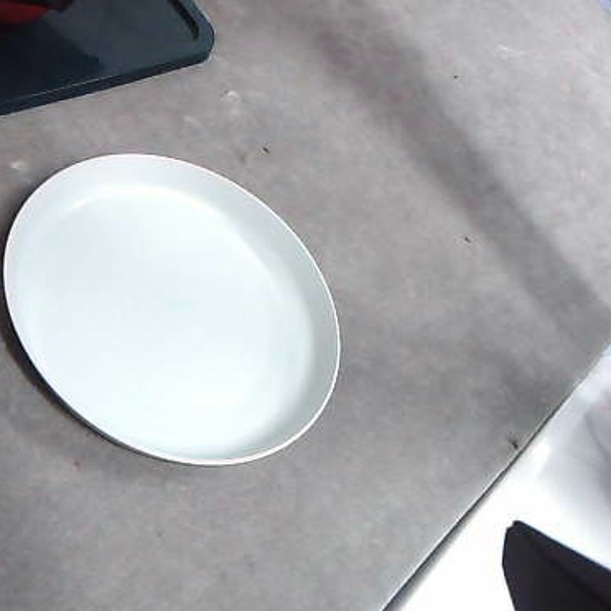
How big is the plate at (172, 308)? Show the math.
Physical size ≈ 18.7 cm
Opposite edges: (44, 182), (297, 435)
Size in pixels = √((297 - 44)² + (435 - 182)²) = 358 px
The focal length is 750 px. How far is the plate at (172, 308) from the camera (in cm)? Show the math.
Depth = focal length × physical size / size in pixels = 750 × 18.7 / 358 = 39.2 cm
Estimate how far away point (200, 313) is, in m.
0.41
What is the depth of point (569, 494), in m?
0.48
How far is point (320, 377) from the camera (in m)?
0.42
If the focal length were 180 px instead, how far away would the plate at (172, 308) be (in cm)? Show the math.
Depth = focal length × physical size / size in pixels = 180 × 18.7 / 358 = 9.4 cm
